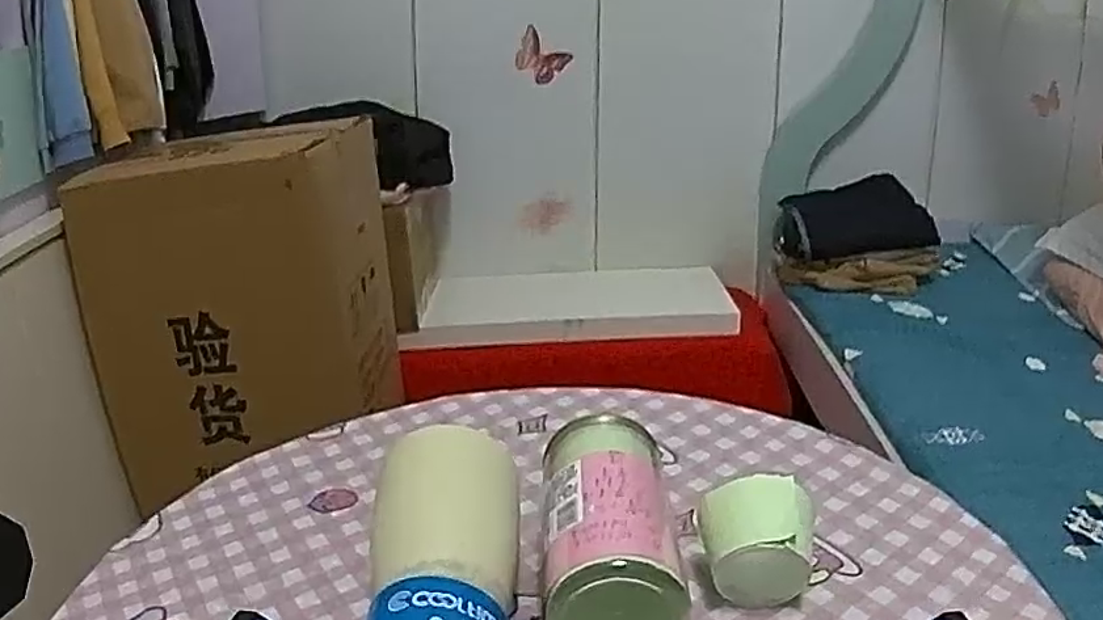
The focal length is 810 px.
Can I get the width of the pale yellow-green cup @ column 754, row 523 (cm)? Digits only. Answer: 5.4
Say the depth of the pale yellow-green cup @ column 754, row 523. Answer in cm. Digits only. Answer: 38.1
